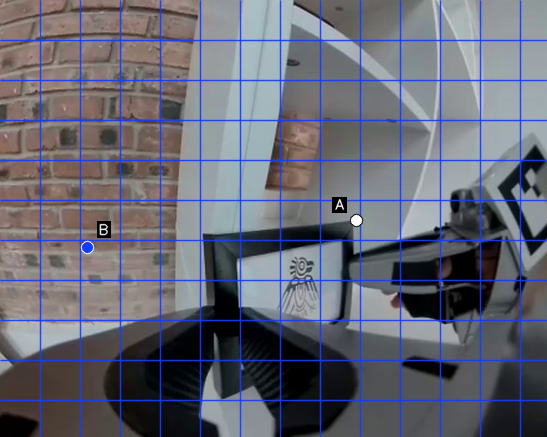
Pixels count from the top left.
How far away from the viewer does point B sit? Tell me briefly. About 29.8 cm.
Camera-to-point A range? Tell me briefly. About 34.5 cm from the camera.
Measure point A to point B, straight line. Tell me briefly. Somewhere around 58.0 cm.
